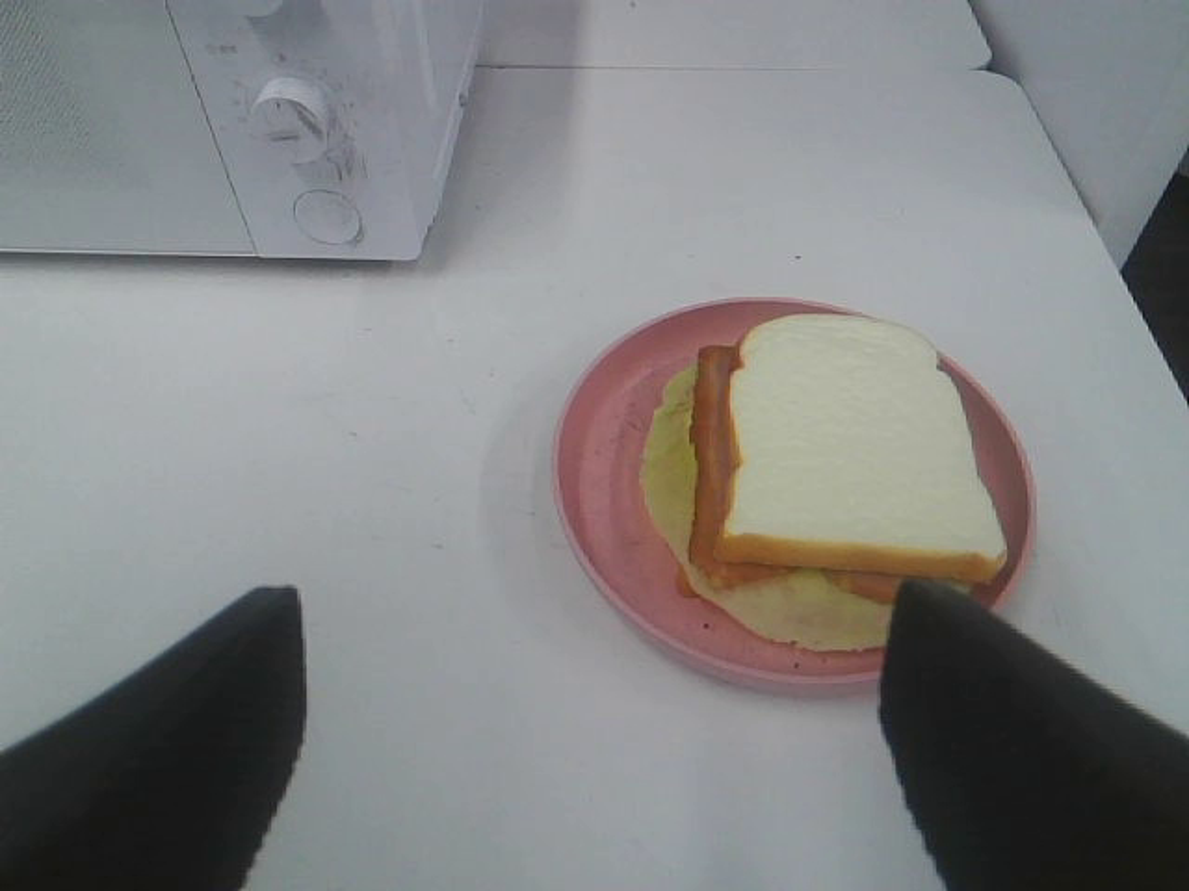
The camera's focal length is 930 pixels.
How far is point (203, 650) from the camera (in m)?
0.096
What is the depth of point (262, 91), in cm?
44.1
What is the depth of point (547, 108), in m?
0.656
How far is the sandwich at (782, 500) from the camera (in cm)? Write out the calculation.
Physical size ≈ 13.5 cm
Endpoints: (669, 546), (967, 425)
Size in the image = √((967 − 669)² + (546 − 425)²) = 322 px
Depth = focal length × physical size ÷ size in the image = 930 × 13.5 ÷ 322 = 39.0 cm
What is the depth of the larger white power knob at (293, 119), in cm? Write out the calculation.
Physical size ≈ 3.5 cm
Endpoints: (275, 144), (319, 87)
Size in the image = √((319 − 275)² + (144 − 87)²) = 72 px
Depth = focal length × physical size ÷ size in the image = 930 × 3.5 ÷ 72 = 45.2 cm
